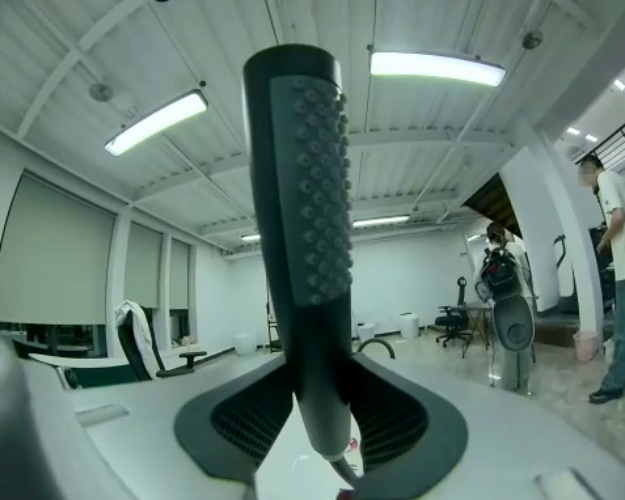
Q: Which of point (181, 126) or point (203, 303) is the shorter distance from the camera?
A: Point (181, 126) is closest.
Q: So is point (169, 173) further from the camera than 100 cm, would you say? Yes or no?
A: Yes.
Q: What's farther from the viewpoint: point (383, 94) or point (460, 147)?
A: Point (460, 147), it's more distant.
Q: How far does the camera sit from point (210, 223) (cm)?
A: It's 400 cm away.
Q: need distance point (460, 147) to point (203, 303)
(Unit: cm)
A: Somewhere around 564 cm.
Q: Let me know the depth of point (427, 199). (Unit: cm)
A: The camera is 353 cm from point (427, 199).
